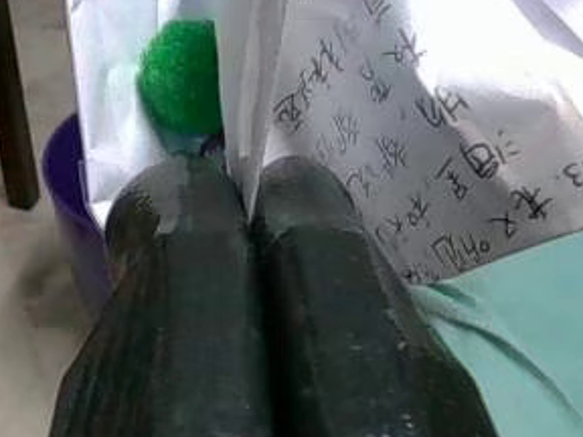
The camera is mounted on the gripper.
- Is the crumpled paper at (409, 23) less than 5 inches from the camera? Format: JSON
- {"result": true}
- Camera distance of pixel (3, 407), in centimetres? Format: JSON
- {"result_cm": 101.8}
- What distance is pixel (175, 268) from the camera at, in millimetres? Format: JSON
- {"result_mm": 67}
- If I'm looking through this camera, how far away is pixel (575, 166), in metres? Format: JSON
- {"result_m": 0.106}
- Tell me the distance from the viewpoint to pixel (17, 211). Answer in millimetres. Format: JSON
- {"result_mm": 1279}
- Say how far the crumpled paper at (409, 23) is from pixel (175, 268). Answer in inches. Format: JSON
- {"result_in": 2.0}
